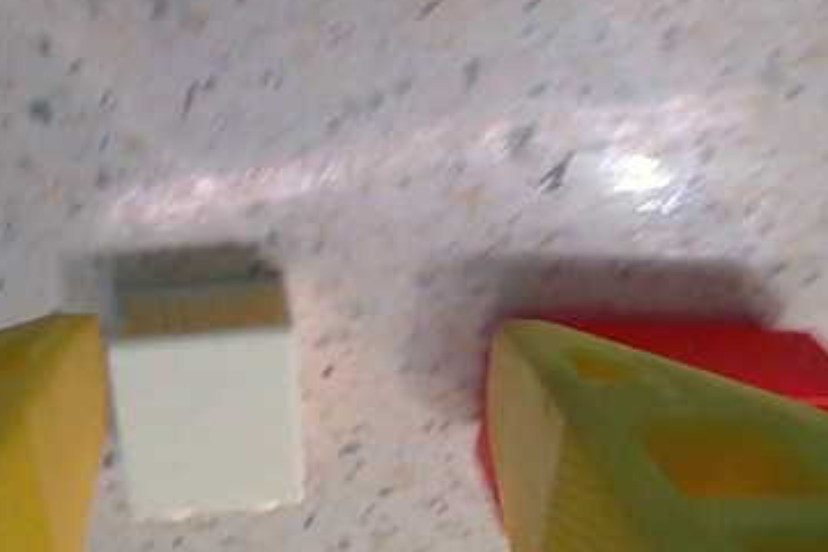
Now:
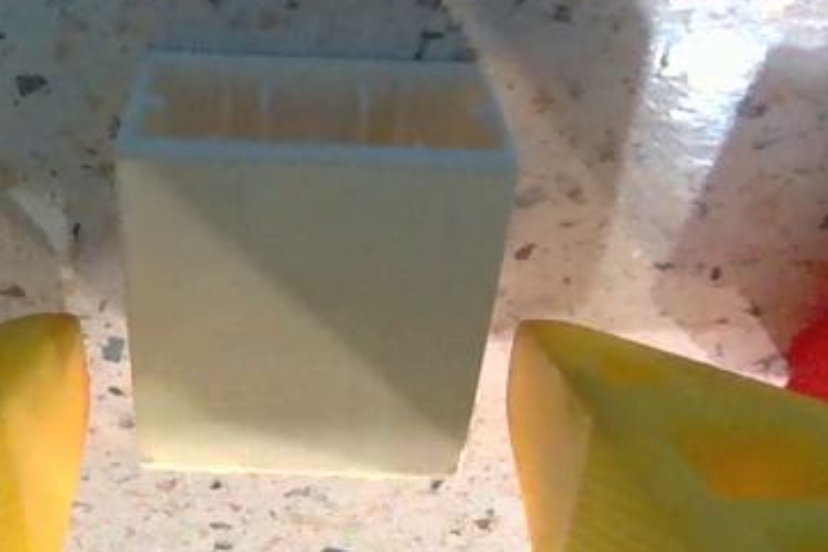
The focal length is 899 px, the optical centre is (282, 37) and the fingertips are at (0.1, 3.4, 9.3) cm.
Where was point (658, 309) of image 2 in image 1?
[407, 393]
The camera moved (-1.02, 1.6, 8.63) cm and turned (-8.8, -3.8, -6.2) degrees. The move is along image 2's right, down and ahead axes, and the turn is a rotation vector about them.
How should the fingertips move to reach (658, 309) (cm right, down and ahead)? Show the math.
Same point in image 1: (407, 393)
Lens distortion: small
Corrected for the turn = (407, 393) rotated by (8.8, 3.8, 6.2) degrees = (430, 258)
Parallax in x = 430 - 658 = -228 px
Pixels from centre = 430 - 282 = 148 px
Depth = (focal length * move right - pixels from centre * move ahead) / parallax = (899 * (-1.02) - 148 * 8.63) / (-228) = (-916.98 - 1277.24) / (-228) = -2194.22 / (-228) = 9.6 cm
Right of the camera = (x - centre x) * depth / focal length = (658 - 282) * 9.6 / 899 = 4.0 cm
Down from the camera = (y - centre y) * depth / focal length = (309 - 37) * 9.6 / 899 = 2.9 cm
Offset = (right, down, depth) - fingertips = (4.0, 2.9, 9.6) - (0.1, 3.4, 9.3) = (3.9, -0.5, 0.3) cm
Between the fingers? maybe
